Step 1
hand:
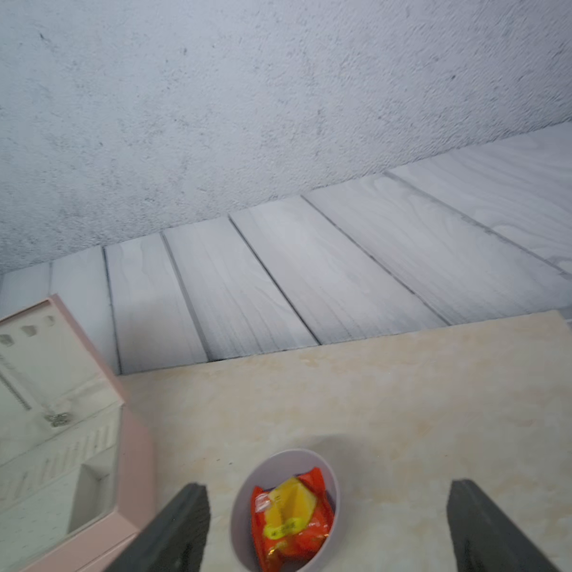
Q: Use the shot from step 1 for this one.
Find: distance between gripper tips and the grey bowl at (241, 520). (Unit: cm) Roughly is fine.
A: 28 centimetres in a straight line.
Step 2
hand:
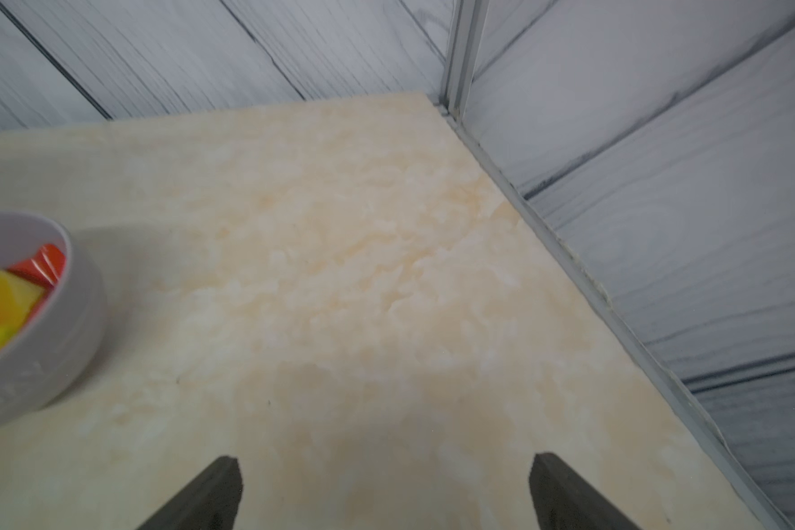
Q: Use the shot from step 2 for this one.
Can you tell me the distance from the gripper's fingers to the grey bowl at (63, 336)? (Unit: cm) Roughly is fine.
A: 16 centimetres.
